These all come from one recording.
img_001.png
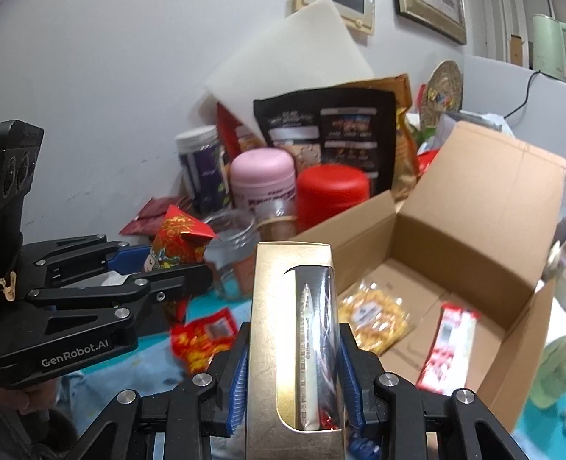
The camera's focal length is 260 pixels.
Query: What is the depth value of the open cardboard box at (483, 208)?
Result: about 0.283 m
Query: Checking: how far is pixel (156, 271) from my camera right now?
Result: about 0.129 m
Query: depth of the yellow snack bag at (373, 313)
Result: about 0.282 m
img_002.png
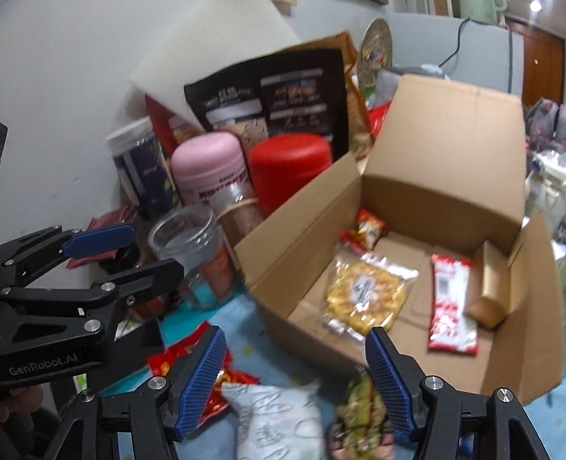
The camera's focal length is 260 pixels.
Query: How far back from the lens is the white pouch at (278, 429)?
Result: about 0.157 m
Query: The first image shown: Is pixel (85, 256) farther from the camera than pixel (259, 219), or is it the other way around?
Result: pixel (259, 219)
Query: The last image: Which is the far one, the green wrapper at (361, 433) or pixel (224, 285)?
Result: pixel (224, 285)
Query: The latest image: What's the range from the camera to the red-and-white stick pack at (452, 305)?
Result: about 0.240 m
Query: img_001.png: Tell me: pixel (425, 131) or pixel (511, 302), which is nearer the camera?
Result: pixel (511, 302)
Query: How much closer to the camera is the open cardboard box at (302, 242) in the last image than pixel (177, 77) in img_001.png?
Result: 0.103 m
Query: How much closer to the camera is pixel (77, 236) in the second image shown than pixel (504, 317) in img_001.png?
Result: 0.101 m
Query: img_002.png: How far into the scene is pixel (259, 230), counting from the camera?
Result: about 0.226 m
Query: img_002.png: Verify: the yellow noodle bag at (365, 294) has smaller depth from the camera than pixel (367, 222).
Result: yes
